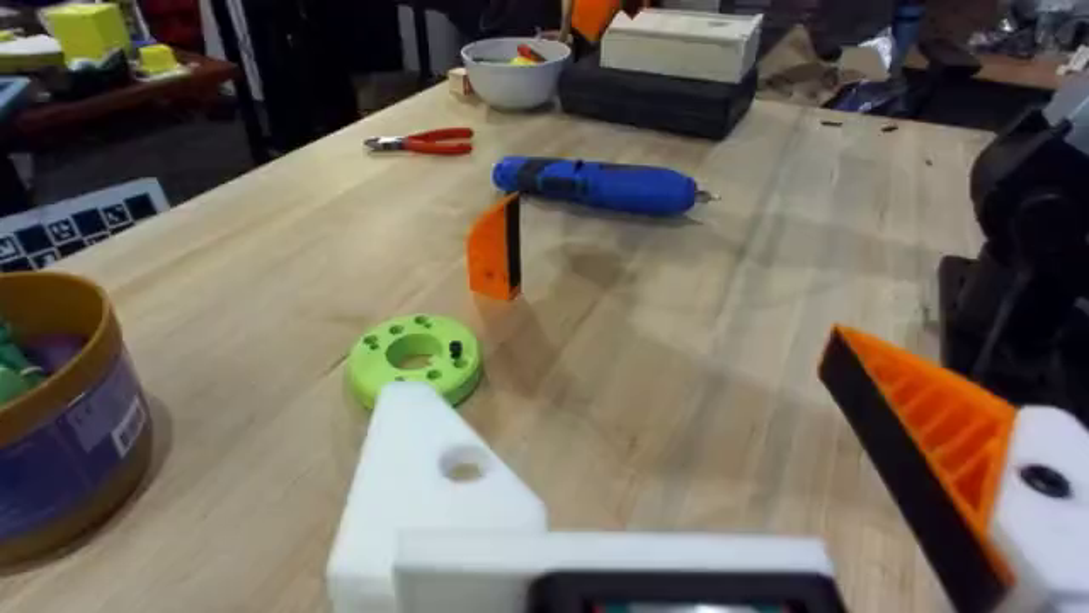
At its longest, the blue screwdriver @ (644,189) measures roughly 23 centimetres.
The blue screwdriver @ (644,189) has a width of 4 centimetres.
